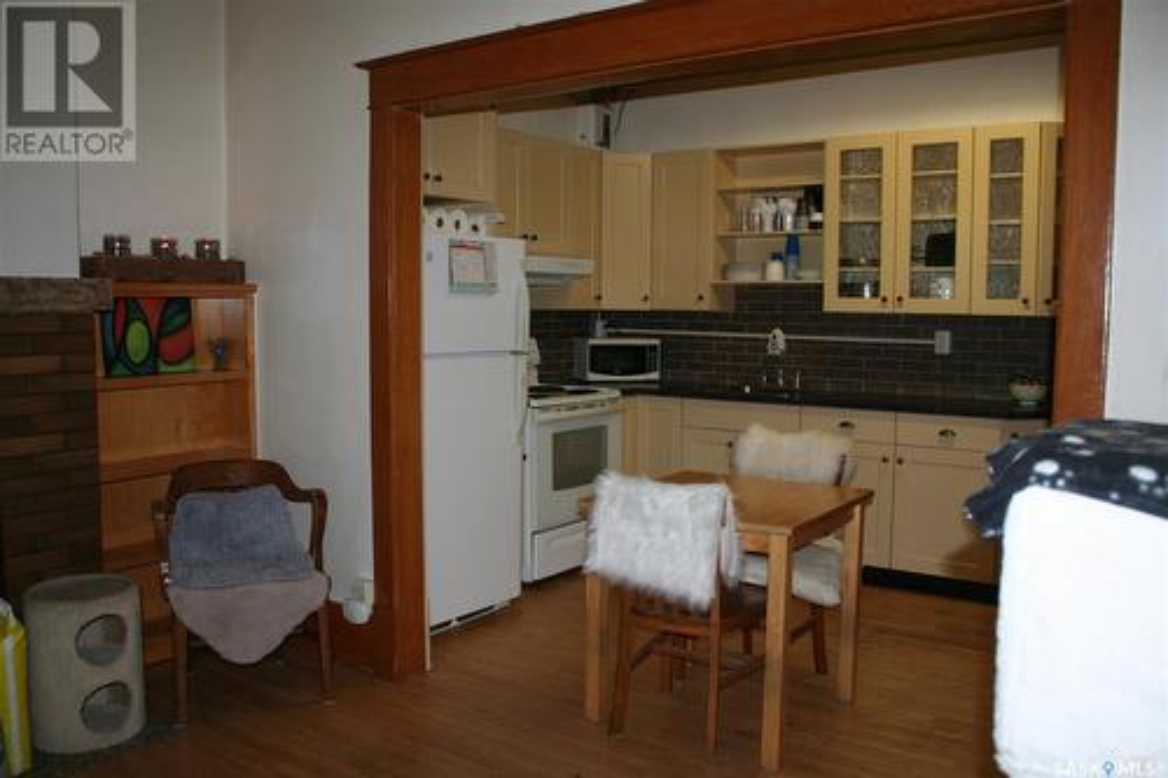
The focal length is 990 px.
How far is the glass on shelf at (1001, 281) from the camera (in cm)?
487.5
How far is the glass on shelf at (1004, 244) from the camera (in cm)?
485.5
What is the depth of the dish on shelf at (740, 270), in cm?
575.0
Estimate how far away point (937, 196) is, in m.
5.023
